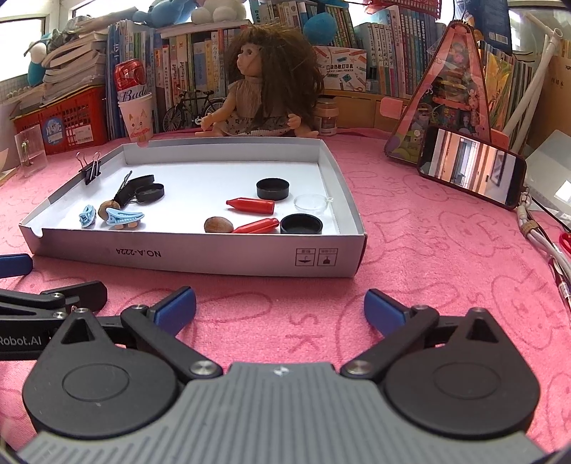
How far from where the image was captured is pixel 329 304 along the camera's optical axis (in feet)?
0.518

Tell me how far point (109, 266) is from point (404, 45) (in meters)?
0.660

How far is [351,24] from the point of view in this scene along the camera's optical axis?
1.511 ft

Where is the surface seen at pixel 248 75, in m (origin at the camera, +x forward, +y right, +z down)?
(0.422, -0.061, -0.274)

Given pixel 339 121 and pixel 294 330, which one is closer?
pixel 294 330

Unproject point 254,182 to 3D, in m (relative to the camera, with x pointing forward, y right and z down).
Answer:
(0.296, -0.031, -0.051)

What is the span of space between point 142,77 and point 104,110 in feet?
0.519

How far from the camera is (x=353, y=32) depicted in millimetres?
470

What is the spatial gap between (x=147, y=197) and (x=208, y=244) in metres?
0.140

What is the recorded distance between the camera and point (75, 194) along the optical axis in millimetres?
241

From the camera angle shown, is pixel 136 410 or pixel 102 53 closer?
pixel 136 410

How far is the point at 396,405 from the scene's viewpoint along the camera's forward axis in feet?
0.136

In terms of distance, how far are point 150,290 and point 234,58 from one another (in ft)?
1.484

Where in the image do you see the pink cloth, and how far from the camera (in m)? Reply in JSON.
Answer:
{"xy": [429, 250], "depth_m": 0.202}

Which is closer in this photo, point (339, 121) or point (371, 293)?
point (371, 293)

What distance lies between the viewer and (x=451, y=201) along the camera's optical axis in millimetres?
279

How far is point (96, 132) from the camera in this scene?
49.6cm

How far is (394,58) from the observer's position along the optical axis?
0.459 meters
